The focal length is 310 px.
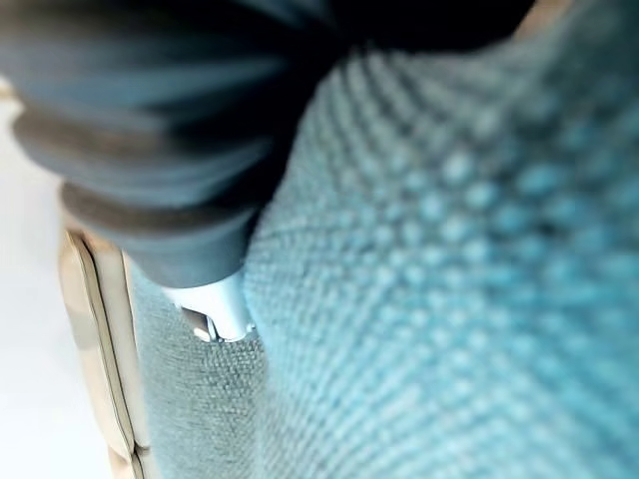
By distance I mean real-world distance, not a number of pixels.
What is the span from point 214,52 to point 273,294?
0.040 meters

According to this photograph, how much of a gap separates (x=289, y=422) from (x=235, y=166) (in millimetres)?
52

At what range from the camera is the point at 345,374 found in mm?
51

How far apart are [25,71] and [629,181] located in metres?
0.067

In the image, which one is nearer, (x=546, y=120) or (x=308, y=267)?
(x=546, y=120)

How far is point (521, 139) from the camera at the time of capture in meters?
0.035

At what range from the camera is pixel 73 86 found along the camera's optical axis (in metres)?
0.039

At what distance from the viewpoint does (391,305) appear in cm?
4.4

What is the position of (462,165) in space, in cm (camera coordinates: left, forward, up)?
(-1.9, 3.8, 1.1)

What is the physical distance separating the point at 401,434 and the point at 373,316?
0.053 feet

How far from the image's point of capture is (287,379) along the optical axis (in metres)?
0.063

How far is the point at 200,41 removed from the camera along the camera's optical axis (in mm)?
38

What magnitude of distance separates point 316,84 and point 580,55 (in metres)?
0.033

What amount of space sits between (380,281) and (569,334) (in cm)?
2.6

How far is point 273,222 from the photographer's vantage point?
6.1cm

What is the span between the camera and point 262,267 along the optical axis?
0.209 ft

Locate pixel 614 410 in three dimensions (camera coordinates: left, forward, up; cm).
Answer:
(-4.0, 4.0, -2.0)

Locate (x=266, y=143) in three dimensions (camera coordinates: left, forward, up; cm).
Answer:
(0.6, 5.1, 1.8)

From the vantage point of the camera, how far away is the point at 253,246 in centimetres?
6.6

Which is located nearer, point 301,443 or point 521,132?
point 521,132

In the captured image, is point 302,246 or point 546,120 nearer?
point 546,120
